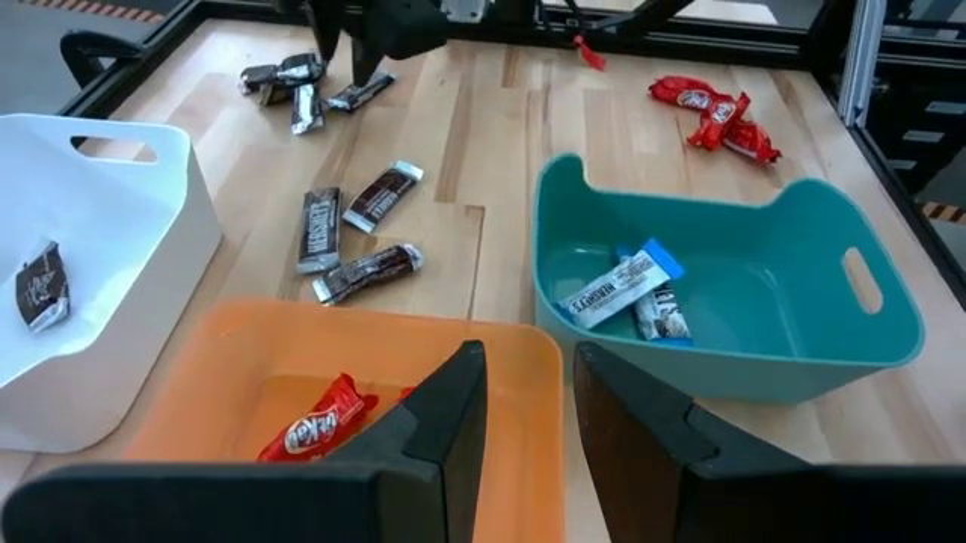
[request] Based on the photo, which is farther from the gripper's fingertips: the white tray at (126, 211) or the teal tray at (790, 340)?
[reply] The white tray
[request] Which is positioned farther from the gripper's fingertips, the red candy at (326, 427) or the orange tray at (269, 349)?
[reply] The orange tray
